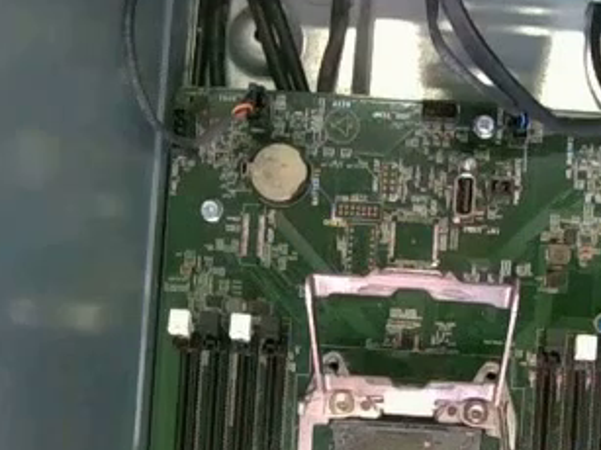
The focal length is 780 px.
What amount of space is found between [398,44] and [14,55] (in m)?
0.149

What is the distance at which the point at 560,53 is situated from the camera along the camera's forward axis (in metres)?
0.286

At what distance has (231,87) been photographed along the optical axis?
30.7 cm

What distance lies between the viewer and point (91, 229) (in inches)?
9.24

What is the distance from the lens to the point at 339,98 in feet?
0.929

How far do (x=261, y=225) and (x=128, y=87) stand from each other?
6.3 cm

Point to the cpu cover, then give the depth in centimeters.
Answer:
[412, 400], 26.0 centimeters

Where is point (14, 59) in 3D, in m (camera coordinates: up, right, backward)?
(0.037, -0.063, -0.190)

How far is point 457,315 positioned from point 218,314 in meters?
0.081

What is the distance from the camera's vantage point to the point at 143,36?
10.49 inches

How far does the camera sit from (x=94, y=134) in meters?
0.236

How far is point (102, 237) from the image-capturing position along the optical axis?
0.795 feet

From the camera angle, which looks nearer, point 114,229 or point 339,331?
point 114,229

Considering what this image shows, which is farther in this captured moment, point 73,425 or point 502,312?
point 502,312

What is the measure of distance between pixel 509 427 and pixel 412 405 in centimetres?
3.5

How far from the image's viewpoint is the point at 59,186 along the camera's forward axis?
0.215m

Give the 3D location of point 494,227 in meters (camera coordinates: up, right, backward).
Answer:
(-0.001, 0.068, -0.268)

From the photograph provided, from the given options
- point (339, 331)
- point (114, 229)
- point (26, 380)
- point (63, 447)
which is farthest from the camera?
point (339, 331)
